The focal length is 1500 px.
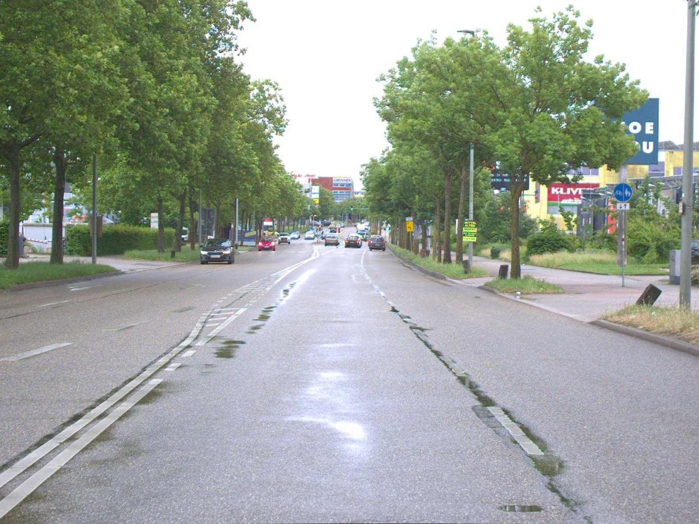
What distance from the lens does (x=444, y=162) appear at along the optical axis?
75329 mm

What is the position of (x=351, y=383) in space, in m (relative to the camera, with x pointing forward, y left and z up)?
(15.58, -0.02, -1.25)

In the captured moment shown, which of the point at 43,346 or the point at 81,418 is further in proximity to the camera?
the point at 43,346

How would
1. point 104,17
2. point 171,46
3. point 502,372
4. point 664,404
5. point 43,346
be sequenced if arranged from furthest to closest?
point 171,46, point 104,17, point 43,346, point 502,372, point 664,404

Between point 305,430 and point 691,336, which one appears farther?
point 691,336

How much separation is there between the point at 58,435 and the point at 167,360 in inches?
273

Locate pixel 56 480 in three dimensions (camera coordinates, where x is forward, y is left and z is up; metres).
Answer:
(9.34, 1.82, -1.35)

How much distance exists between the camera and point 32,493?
29.2 ft

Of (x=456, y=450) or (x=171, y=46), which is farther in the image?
(x=171, y=46)

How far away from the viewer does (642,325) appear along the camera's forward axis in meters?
24.3

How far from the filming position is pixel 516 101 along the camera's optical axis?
48.2 meters

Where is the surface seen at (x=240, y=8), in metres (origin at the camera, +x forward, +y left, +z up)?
(58.22, 4.22, 9.77)

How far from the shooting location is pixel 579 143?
138 ft

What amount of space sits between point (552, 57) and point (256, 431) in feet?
107

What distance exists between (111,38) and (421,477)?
3494cm

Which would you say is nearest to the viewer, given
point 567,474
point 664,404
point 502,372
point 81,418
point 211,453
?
point 567,474

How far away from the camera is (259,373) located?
54.5 ft

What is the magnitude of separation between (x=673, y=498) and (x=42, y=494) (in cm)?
370

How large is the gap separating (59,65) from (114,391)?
93.1 feet

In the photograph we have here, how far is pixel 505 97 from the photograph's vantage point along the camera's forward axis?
4819cm

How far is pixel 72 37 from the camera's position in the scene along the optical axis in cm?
4270

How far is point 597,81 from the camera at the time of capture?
43517mm

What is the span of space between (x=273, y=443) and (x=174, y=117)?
40.2 meters
